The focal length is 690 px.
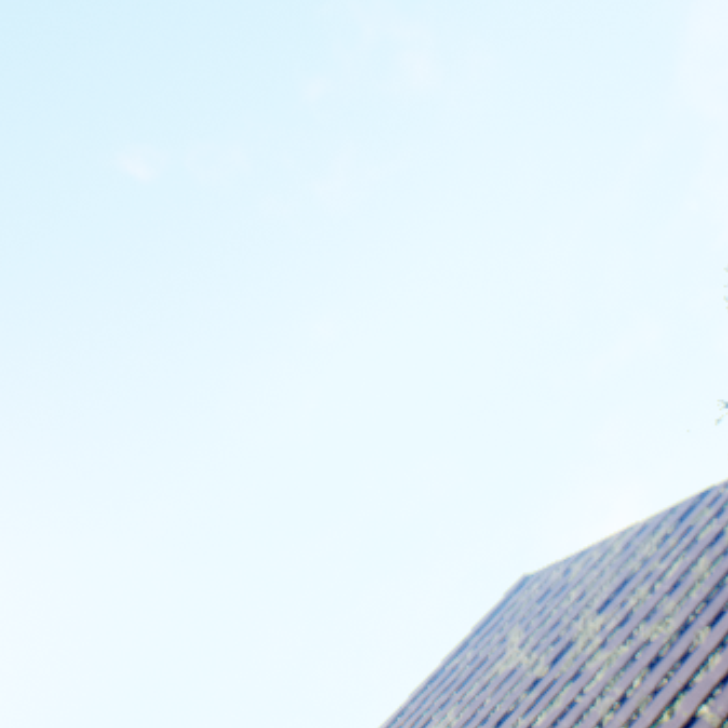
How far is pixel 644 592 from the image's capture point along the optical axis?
26.4 feet

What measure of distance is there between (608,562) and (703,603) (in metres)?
2.50

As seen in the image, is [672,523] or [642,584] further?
[672,523]

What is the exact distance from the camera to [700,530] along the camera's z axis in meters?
8.17

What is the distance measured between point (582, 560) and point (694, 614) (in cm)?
328

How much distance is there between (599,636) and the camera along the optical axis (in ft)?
26.6

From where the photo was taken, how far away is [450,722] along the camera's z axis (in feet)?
30.9

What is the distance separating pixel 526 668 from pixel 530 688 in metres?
0.49

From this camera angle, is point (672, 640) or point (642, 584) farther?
point (642, 584)

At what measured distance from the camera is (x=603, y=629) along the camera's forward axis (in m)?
8.15

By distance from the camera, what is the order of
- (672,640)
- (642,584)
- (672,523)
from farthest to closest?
(672,523) > (642,584) > (672,640)

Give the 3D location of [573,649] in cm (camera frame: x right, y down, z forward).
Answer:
(258, 345, 835)

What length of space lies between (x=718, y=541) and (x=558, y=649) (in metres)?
2.42

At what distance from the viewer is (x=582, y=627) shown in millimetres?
8602

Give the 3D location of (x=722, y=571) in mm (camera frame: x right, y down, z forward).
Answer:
(3828, 2195, 7153)

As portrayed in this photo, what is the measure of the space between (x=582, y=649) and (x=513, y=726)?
119 cm

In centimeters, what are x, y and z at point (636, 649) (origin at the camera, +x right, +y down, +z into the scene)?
(294, 303, 730)

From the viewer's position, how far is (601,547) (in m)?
10.0

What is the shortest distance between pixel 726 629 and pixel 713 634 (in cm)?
15

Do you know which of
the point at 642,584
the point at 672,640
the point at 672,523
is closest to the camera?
the point at 672,640

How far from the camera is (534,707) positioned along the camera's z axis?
26.3 feet

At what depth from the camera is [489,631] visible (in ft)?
35.6
